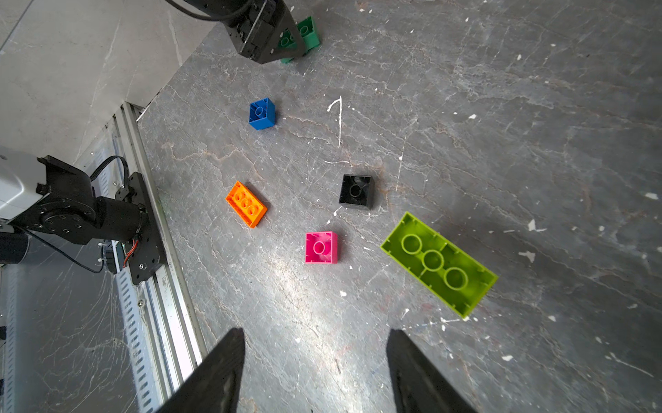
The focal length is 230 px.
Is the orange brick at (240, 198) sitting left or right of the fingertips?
Left for the orange brick at (240, 198).
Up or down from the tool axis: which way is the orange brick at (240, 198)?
Move the gripper down.
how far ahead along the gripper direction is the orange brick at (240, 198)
9.2 inches from the fingertips.
